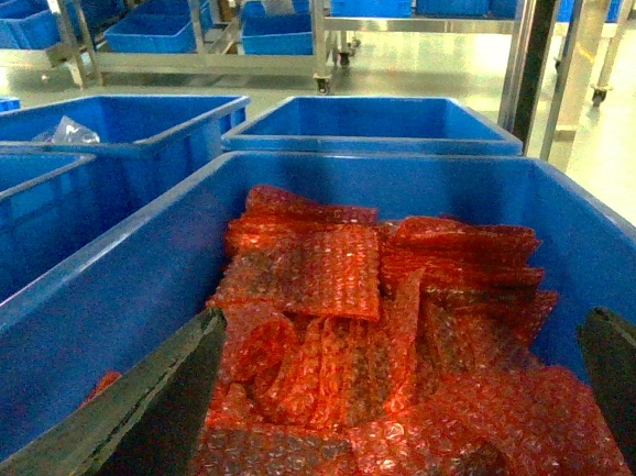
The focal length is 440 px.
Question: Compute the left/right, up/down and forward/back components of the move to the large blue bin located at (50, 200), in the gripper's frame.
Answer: left by 31.3 centimeters, down by 12.4 centimeters, forward by 29.3 centimeters

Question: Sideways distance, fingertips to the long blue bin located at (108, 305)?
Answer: left by 15.9 centimeters

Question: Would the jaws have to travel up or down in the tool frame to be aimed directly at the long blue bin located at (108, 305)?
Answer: down

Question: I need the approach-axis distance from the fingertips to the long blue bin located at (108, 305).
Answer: about 11.9 centimeters

